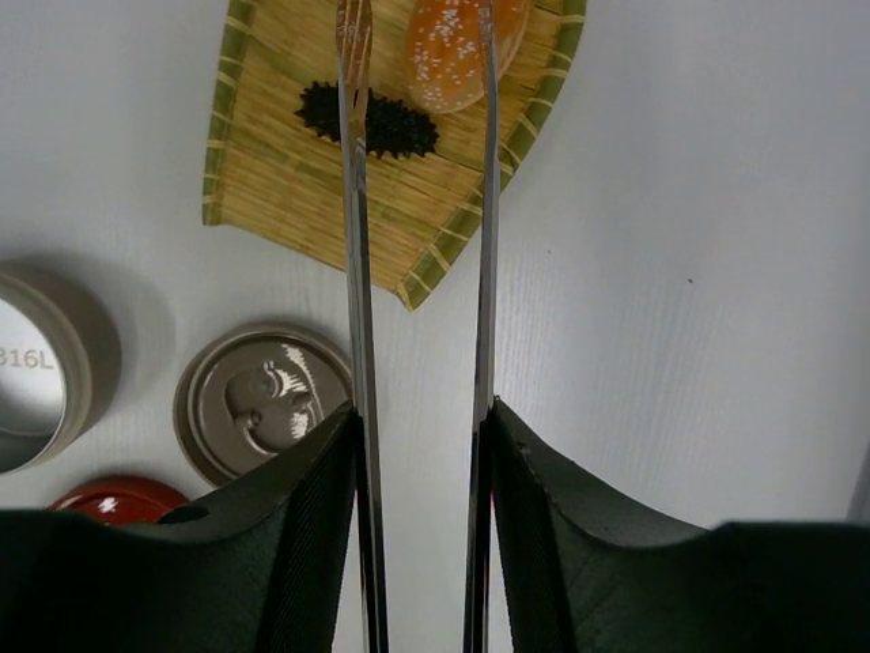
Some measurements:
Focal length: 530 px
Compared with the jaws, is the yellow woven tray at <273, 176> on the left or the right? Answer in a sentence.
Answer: With respect to the fingers, the yellow woven tray at <273, 176> is located on the left.
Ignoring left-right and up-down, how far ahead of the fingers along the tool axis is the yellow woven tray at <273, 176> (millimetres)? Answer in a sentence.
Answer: Counting only the direction the gripper points, the yellow woven tray at <273, 176> is ahead of the jaw tips by 167 mm.
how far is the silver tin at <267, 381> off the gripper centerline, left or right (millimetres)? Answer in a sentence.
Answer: Seen from the wrist camera, the silver tin at <267, 381> is offset from the fingertips by 100 mm to the left.
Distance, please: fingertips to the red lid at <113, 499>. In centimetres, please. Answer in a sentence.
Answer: Right now, the red lid at <113, 499> is 29.2 cm from the gripper tips.
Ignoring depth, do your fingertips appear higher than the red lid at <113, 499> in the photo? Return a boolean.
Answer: True.
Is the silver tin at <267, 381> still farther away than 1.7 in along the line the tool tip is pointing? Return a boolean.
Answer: True
